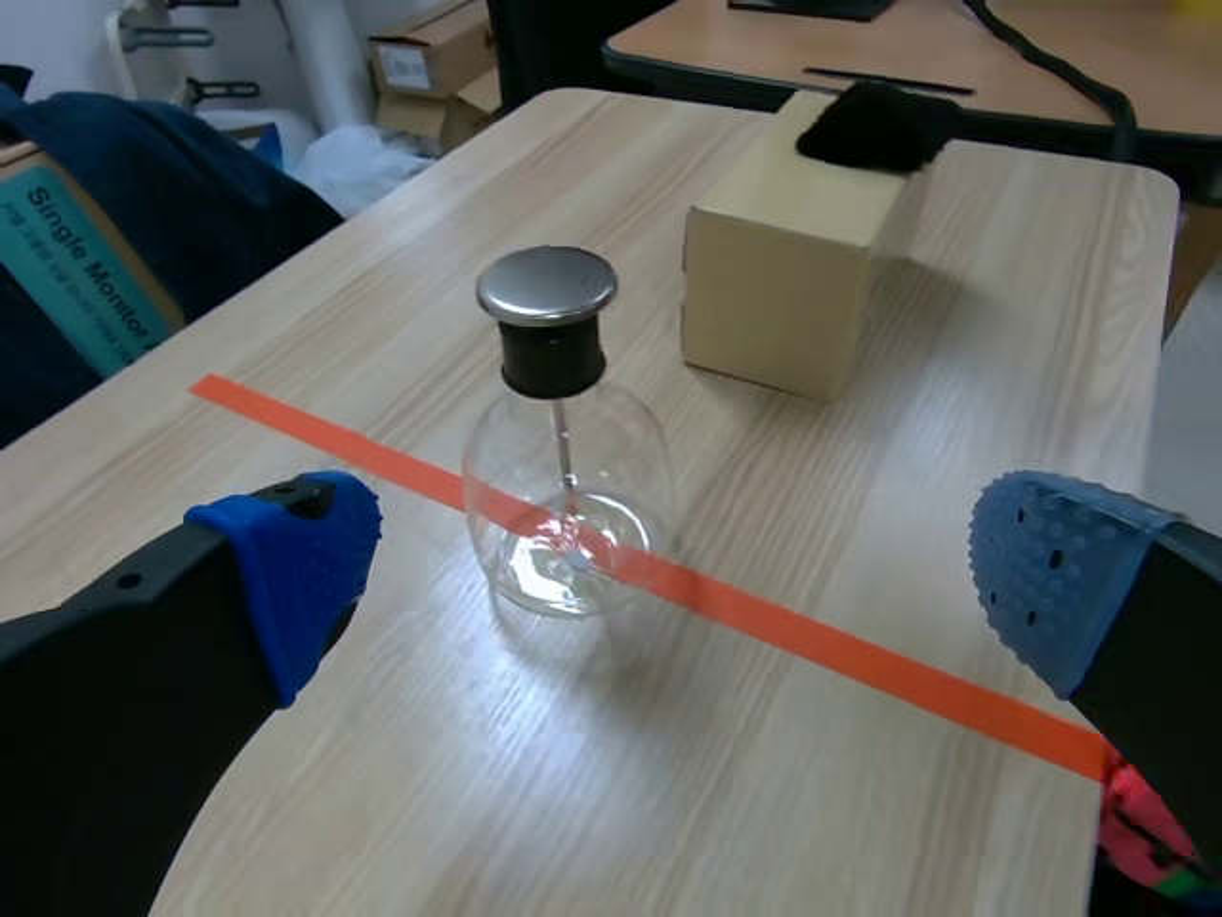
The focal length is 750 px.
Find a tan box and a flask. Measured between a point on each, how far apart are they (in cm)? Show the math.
Tan box: at (447, 123), depth ≈ 211.1 cm
Flask: at (566, 463), depth ≈ 29.5 cm
Offset in the image plane ≈ 109.2 cm
Depth offset = 211.1 - 29.5 = 181.6 cm
Distance = sqrt(offset in the image plane^2 + depth offset^2) = sqrt(109.2^2 + 181.6^2) = 211.9 cm
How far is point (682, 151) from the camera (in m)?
0.663
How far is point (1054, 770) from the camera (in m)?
0.285
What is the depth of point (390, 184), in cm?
201.2
